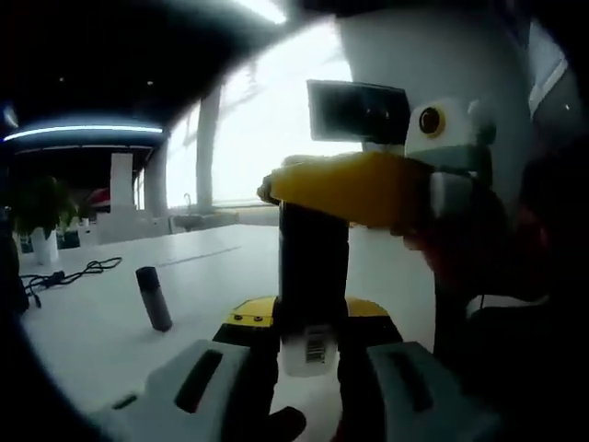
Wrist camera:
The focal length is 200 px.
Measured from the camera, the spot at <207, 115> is 7 feet away.
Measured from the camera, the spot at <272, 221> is 5 feet away.
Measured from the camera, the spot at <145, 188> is 13 feet away.
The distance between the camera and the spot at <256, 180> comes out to 6 feet.
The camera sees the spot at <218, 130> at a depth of 7 feet.
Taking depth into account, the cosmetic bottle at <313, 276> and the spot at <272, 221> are 5 feet apart.
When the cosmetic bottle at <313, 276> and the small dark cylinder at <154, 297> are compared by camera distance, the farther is the small dark cylinder.
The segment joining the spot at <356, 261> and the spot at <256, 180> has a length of 5 feet.
